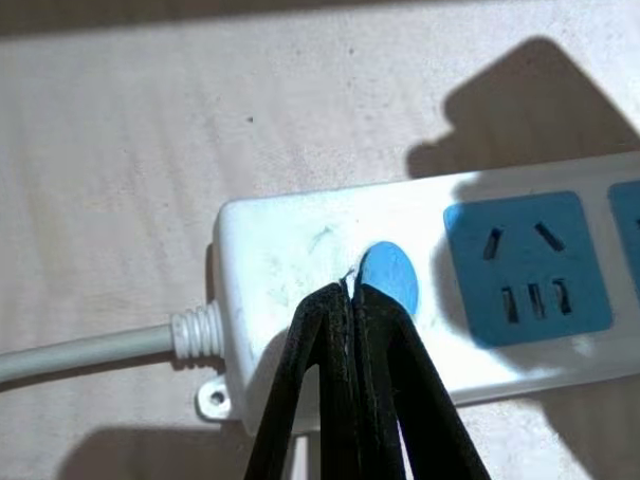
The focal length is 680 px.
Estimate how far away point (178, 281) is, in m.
0.193
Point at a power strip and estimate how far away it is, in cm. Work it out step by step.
Pixel: (580, 257)
Endpoints: (496, 170), (526, 391)
Size in the image = sqrt((526 - 496)^2 + (391 - 170)^2) = 223 px
Actual size: about 5.7 cm
Distance = focal length * actual size / size in the image = 680 * 5.7 / 223 = 17.4 cm
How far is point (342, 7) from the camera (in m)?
0.225
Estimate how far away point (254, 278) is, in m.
0.166
